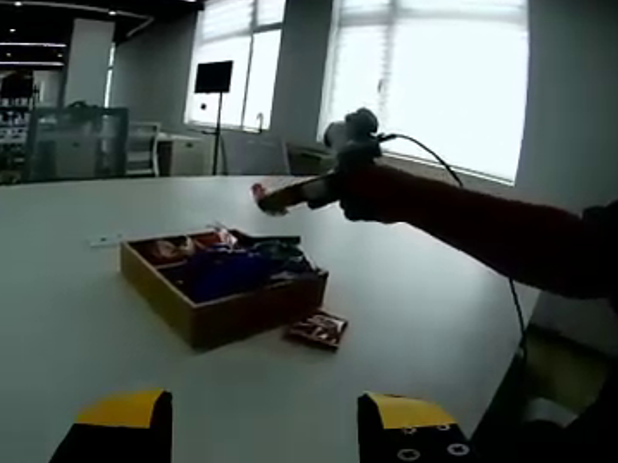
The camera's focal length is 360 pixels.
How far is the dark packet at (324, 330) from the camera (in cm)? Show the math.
Physical span: about 5.3 cm
Edge pixels: (297, 321), (341, 336)
Apparent span = sqrt((341 - 297)^2 + (336 - 321)^2) = 46 px
Distance = focal length * physical span / apparent span = 360 * 5.3 / 46 = 41.5 cm
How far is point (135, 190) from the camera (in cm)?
102.4
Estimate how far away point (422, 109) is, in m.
2.37
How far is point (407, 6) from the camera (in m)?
2.28
